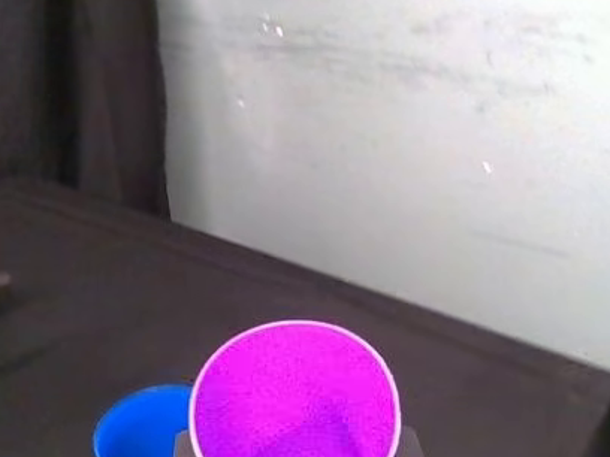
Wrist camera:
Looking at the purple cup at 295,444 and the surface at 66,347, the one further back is the surface at 66,347.
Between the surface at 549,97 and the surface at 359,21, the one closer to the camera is the surface at 549,97.
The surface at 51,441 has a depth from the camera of 39.0 centimeters.
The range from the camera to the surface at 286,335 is 17.7 centimeters.
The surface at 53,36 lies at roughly 84.0 centimeters from the camera.
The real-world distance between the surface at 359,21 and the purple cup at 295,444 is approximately 66.7 centimeters.
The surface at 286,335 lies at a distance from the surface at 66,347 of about 37.5 centimeters.
